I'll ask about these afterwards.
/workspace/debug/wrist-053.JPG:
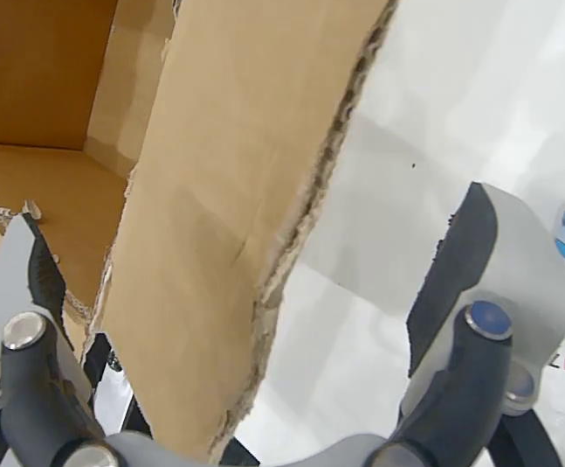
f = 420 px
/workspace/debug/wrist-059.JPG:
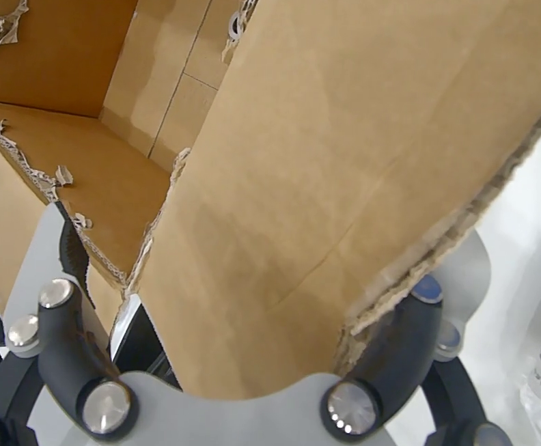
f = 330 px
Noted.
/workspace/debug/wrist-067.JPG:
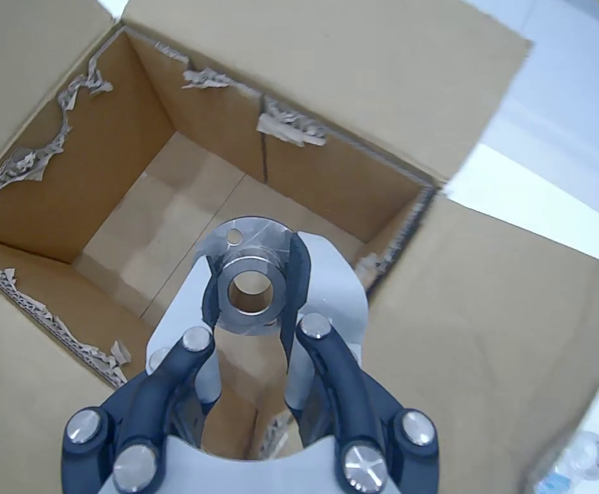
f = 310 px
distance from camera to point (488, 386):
7.2 in
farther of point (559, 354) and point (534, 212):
Point (534, 212)
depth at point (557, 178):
41.4 in
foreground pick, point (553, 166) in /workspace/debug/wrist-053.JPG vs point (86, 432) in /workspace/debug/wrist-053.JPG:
Point (86, 432) in /workspace/debug/wrist-053.JPG
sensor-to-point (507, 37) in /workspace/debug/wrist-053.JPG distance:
9.4 in
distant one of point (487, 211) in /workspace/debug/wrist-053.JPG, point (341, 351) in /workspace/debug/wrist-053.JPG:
Point (341, 351) in /workspace/debug/wrist-053.JPG
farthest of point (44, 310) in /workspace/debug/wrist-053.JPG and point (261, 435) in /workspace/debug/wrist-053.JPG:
Point (261, 435) in /workspace/debug/wrist-053.JPG
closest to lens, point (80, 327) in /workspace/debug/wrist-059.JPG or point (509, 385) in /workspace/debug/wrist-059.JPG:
Point (80, 327) in /workspace/debug/wrist-059.JPG
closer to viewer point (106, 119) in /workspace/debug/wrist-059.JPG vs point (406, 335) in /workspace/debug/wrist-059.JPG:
Point (406, 335) in /workspace/debug/wrist-059.JPG
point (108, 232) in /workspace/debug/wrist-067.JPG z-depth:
14.4 in
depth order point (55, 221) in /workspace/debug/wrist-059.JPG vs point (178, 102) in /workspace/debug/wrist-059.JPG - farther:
Point (178, 102) in /workspace/debug/wrist-059.JPG
